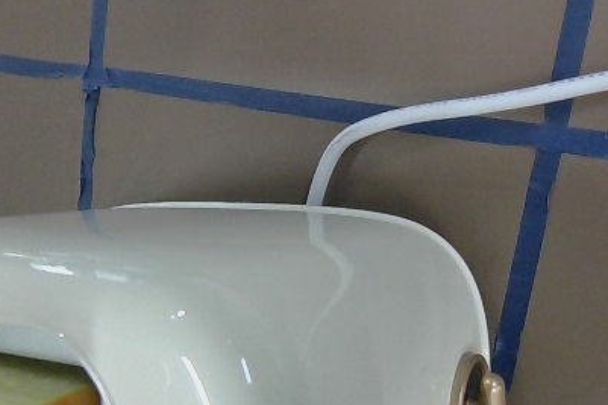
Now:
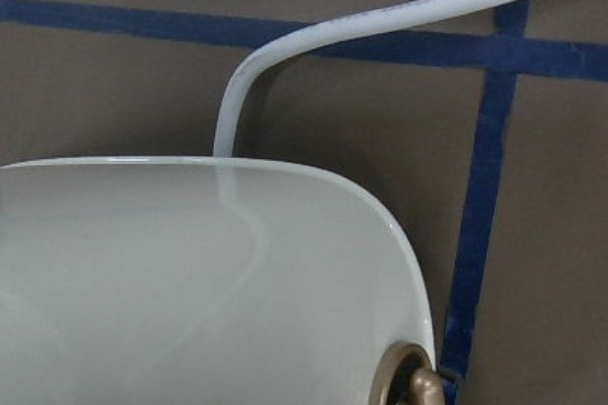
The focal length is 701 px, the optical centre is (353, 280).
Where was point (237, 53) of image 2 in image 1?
[333, 126]
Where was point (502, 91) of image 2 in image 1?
[549, 165]
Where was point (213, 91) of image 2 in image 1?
[307, 154]
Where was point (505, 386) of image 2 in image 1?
[543, 397]
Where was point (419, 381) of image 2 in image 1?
[487, 381]
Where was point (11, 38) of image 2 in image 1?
[126, 102]
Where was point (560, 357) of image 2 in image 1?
[589, 373]
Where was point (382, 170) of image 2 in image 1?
[448, 222]
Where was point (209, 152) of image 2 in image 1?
[300, 202]
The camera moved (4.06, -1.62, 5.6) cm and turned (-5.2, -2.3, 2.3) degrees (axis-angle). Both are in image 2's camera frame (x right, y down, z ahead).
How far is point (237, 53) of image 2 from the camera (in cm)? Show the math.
Match in image 1: (333, 126)
Lens distortion: small
Without the rotation = (333, 126) rotated by (5.2, 2.3, -2.3) degrees = (353, 58)
Shift in x = 353 − 237 = 116 px
Pixels from centre = 353 − 353 = 0 px
Depth = (focal length × move right − pixels from centre × move ahead) ÷ shift = (701 × 4.06 − 0 × 5.6) ÷ 116 = (2846.06 − 0) ÷ 116 = 2846.06 ÷ 116 = 24.5 cm
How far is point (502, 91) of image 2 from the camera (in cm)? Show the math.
Match in image 1: (549, 165)
Lens distortion: small
Without the rotation = (549, 165) rotated by (5.2, 2.3, -2.3) degrees = (578, 88)
Shift in x = 578 − 502 = 76 px
Pixels from centre = 578 − 353 = 225 px
Depth = (focal length × move right − pixels from centre × move ahead) ÷ shift = (701 × 4.06 − 225 × 5.6) ÷ 76 = (2846.06 − 1260) ÷ 76 = 1586.06 ÷ 76 = 20.9 cm
